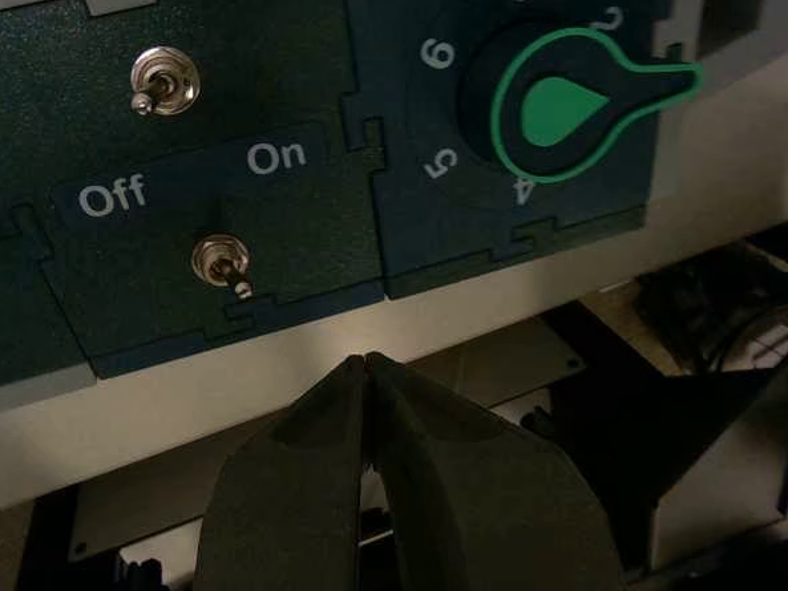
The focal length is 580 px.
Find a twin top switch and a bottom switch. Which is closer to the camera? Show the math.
Twin top switch: pixel (162, 81), depth ~ 14.7 cm
Bottom switch: pixel (223, 266), depth ~ 17.1 cm
Depths: 14.7 < 17.1
Closer: twin top switch
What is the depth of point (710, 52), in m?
0.180
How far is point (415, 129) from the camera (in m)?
0.170
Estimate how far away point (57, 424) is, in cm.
29.1
